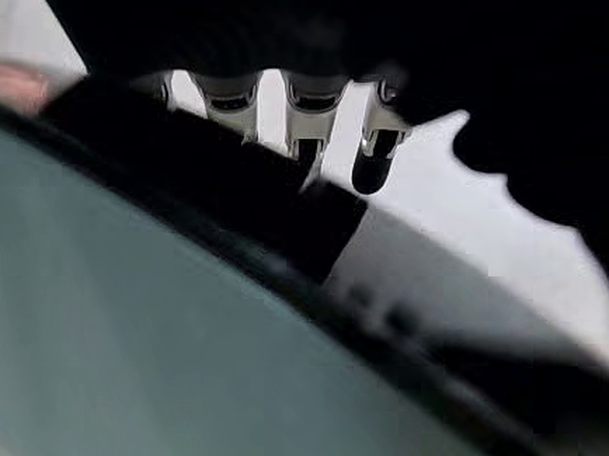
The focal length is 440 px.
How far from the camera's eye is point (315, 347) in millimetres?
49

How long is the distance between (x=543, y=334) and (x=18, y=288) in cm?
7.9

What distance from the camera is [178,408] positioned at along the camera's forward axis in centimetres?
7.4

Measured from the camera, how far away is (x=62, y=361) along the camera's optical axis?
0.082 meters

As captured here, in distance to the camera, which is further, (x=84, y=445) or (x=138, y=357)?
(x=84, y=445)

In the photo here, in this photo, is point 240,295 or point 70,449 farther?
point 70,449

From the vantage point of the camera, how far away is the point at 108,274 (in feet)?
0.179

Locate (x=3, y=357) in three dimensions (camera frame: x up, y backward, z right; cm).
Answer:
(-4.1, -13.1, -9.6)

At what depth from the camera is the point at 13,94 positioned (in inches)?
2.33

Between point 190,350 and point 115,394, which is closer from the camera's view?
point 190,350

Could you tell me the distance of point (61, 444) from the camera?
0.139 m

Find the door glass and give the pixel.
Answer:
(97, 379)

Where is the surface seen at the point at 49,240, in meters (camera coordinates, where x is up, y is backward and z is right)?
(-0.002, -0.056, -0.034)

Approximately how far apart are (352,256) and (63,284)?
0.041 meters

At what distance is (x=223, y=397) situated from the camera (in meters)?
0.057

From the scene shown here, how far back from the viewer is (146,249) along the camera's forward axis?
53mm

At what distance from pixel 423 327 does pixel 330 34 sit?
52 mm
